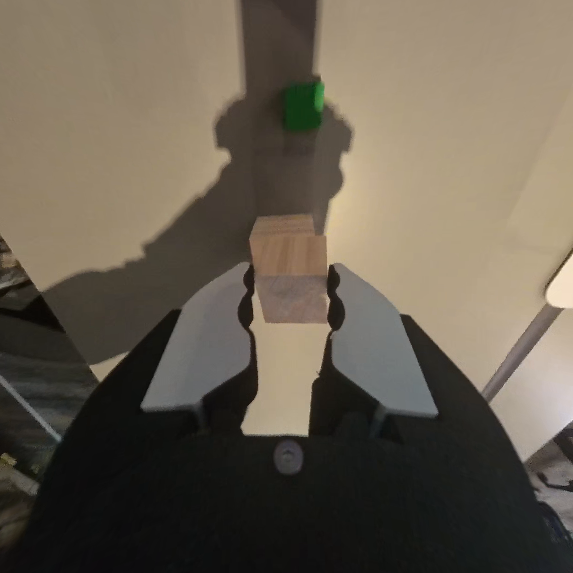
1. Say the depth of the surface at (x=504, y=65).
16.9 cm
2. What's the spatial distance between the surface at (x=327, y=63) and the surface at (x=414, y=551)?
23.7 cm
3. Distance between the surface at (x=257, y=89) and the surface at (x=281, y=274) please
14.9 cm
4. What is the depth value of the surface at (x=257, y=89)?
18.2 cm
